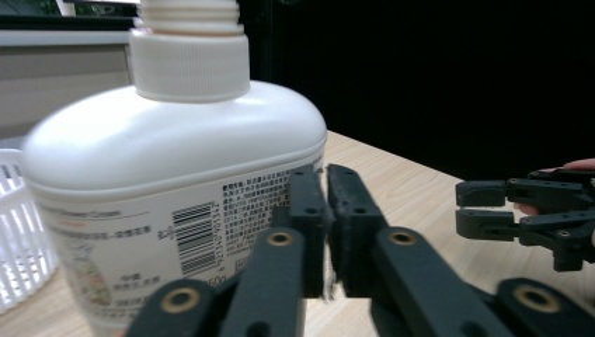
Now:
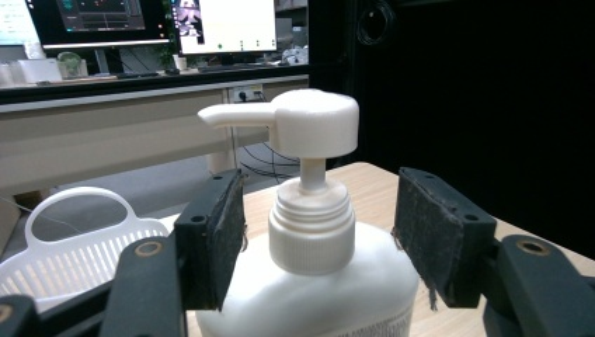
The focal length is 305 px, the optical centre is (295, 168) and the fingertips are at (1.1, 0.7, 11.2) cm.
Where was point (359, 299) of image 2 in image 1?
[254, 136]
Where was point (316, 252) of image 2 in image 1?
[193, 63]
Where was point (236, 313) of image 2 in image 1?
[85, 149]
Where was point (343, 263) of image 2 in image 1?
[232, 93]
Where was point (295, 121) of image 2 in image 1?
out of view
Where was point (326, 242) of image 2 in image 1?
[207, 49]
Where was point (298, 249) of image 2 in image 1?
[168, 59]
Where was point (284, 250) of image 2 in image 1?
[150, 68]
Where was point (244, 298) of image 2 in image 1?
[99, 135]
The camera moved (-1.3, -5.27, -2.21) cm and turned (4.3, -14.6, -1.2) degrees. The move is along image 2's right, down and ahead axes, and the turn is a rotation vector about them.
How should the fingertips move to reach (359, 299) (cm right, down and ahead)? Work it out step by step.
Same point in image 1: (254, 136)
Lens distortion: small
Corrected for the turn = (254, 136) rotated by (-4.3, 14.6, 1.2) degrees = (333, 159)
Parallax in y = 159 − 299 = -140 px
Pixels from centre = 159 − 168 = -9 px
Depth = (focal length × move down − pixels from centre × move ahead) / parallax = (305 × (-5.27) − (-9) × (-2.21)) / (-140) = (-1607.35 − 19.89) / (-140) = -1627.24 / (-140) = 11.6 cm
Right of the camera = (x − centre x) × depth / focal length = (359 − 295) × 11.6 / 305 = 2.4 cm
Down from the camera = (y − centre y) × depth / focal length = (299 − 168) × 11.6 / 305 = 5.0 cm
Offset = (right, down, depth) − fingertips = (2.4, 5.0, 11.6) − (1.1, 0.7, 11.2) = (1.3, 4.3, 0.4) cm
Would closing now pinch that exact spot? no
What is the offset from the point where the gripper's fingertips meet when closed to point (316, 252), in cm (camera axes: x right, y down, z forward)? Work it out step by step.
Same point in image 1: (193, 63)
Lens distortion: small
Corrected for the turn = (193, 63) rotated by (-4.3, 14.6, 1.2) degrees = (277, 91)
Parallax in y = 91 − 252 = -161 px
Pixels from centre = 91 − 168 = -77 px
Depth = (focal length × move down − pixels from centre × move ahead) / parallax = (305 × (-5.27) − (-77) × (-2.21)) / (-161) = (-1607.35 − 170.17) / (-161) = -1777.52 / (-161) = 11.0 cm
Right of the camera = (x − centre x) × depth / focal length = (316 − 295) × 11.0 / 305 = 0.8 cm
Down from the camera = (y − centre y) × depth / focal length = (252 − 168) × 11.0 / 305 = 3.0 cm
Offset = (right, down, depth) − fingertips = (0.8, 3.0, 11.0) − (1.1, 0.7, 11.2) = (-0.3, 2.3, -0.2) cm
Would closing now pinch that exact spot? no
